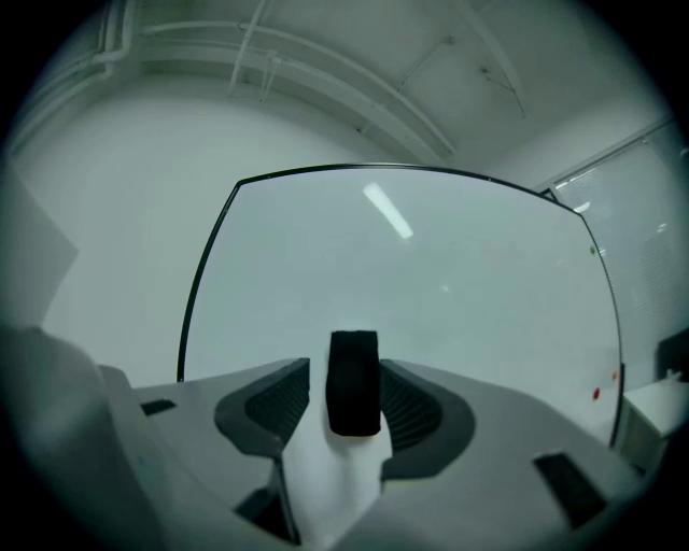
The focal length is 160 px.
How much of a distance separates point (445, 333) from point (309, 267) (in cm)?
20.7

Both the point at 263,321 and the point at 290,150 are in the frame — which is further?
the point at 290,150

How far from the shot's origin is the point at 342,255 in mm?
236

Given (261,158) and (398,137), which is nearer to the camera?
(261,158)

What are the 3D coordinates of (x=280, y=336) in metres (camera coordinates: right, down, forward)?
(-0.087, 0.080, 0.201)

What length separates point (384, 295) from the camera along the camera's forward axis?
21.0 cm

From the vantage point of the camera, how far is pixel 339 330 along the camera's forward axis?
199 mm

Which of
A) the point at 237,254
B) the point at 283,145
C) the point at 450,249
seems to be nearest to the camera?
the point at 450,249

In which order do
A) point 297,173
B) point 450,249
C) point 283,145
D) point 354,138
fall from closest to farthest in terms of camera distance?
point 450,249 < point 297,173 < point 283,145 < point 354,138

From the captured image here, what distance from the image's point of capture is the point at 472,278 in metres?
0.206

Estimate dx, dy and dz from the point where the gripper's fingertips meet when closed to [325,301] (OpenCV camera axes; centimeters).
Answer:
(-1.9, -1.9, 10.7)

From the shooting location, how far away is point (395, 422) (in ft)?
0.264

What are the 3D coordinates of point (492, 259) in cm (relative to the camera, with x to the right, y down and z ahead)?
(24.2, -2.7, 21.3)

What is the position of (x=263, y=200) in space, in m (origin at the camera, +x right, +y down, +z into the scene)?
(-0.171, -0.158, 0.299)

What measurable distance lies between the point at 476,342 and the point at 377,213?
245 millimetres

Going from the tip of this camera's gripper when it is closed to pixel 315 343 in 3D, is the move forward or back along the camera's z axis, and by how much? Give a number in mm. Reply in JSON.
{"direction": "forward", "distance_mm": 88}

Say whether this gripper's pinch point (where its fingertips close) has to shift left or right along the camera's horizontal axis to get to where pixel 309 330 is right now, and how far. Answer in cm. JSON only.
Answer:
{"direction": "left", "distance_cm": 3.9}

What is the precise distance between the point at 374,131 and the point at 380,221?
6.537 ft

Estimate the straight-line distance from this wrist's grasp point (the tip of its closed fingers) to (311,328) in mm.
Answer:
103

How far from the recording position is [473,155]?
4.300ft

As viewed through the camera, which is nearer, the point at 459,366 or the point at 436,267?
the point at 459,366

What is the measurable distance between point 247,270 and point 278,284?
0.221ft

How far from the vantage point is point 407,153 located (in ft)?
5.403

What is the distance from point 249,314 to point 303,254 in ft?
0.397

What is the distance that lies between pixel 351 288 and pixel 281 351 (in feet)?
0.409

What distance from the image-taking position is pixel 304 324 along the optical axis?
20.5 centimetres

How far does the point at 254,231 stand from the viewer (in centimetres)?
27.0
